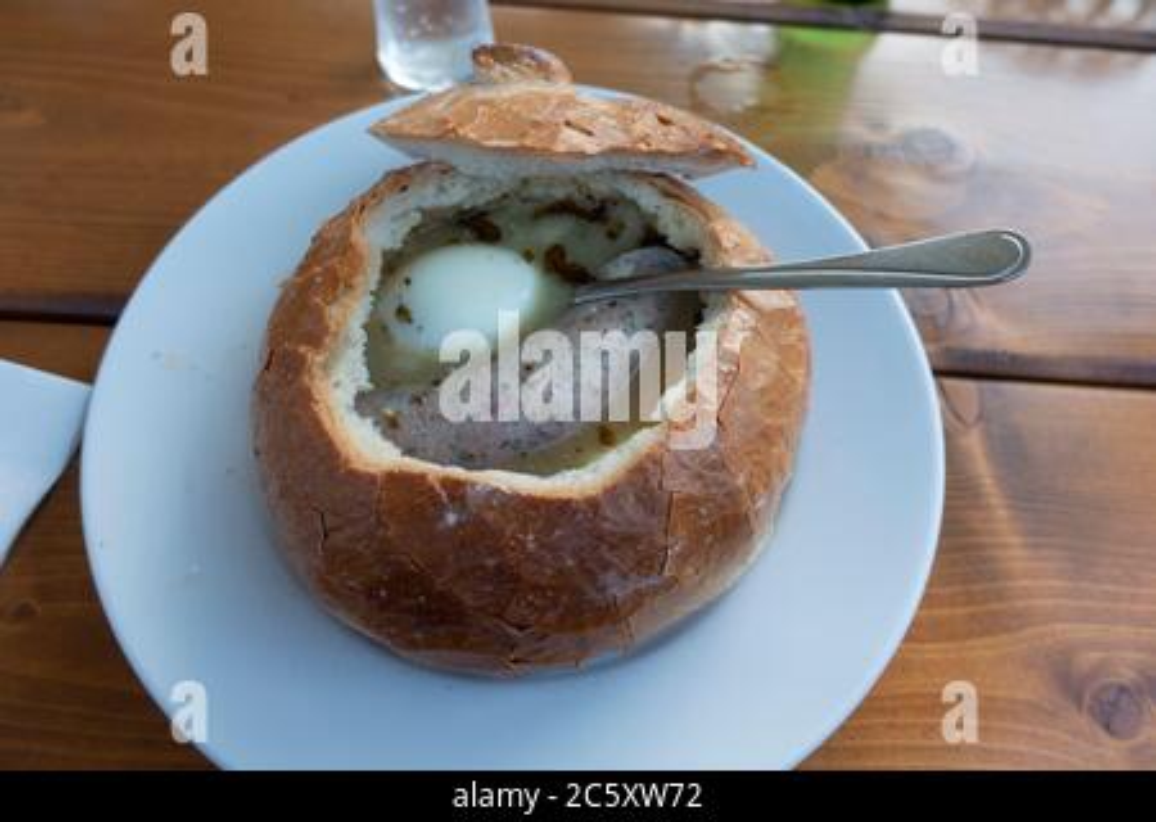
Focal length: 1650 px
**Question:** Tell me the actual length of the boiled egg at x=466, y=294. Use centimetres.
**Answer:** 5.7 centimetres

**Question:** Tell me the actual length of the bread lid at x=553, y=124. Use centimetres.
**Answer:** 10.8 centimetres

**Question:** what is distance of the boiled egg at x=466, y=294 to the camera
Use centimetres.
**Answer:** 50.6 centimetres

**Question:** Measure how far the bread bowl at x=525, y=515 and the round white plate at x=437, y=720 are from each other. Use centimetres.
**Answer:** 6.5 centimetres

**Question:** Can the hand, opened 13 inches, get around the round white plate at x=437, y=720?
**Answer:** yes

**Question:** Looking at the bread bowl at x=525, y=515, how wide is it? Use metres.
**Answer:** 0.172 metres

